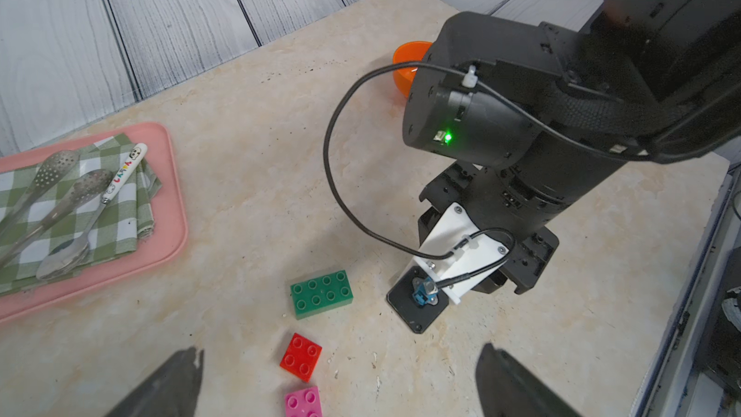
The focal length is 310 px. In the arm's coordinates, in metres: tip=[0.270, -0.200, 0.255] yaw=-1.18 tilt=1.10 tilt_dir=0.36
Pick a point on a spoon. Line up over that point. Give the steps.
Spoon: pixel (72, 250)
Spot straight below the gripper: (316, 404)
Gap right in the image ≈ -0.264 m
Gap up in the image ≈ 0.127 m
Image right, in the arm's axes = (cos(yaw), sin(yaw)) = (cos(-1.18), sin(-1.18)) = (0.381, -0.925)
Image up, in the arm's axes = (-sin(yaw), cos(yaw)) = (0.925, 0.381)
Move = gap right × image right + gap up × image up = -0.264 × (0.381, -0.925) + 0.127 × (0.925, 0.381) = (0.017, 0.293) m
New position = tip + move = (0.270, -0.200) + (0.017, 0.293) = (0.287, 0.093) m
Distance to move = √(0.017² + 0.293²) = 0.293 m
Lined up before moving (within 0.02 m)? 0.293 ≥ 0.02, so no
